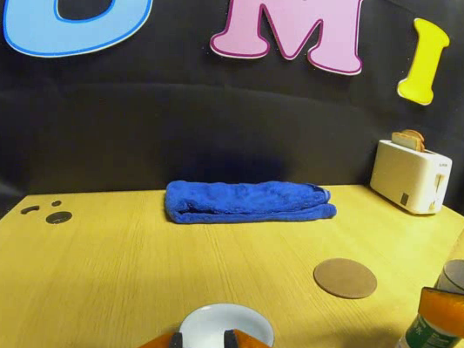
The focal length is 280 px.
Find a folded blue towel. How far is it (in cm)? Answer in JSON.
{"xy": [249, 201], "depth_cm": 60.5}
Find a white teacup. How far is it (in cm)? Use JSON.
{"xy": [225, 323], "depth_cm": 24.9}
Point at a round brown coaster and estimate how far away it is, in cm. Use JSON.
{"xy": [345, 277], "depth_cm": 35.7}
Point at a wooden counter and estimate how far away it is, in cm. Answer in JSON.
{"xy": [75, 297], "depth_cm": 32.3}
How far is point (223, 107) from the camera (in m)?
0.55
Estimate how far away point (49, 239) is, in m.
0.46
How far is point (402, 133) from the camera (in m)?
0.56
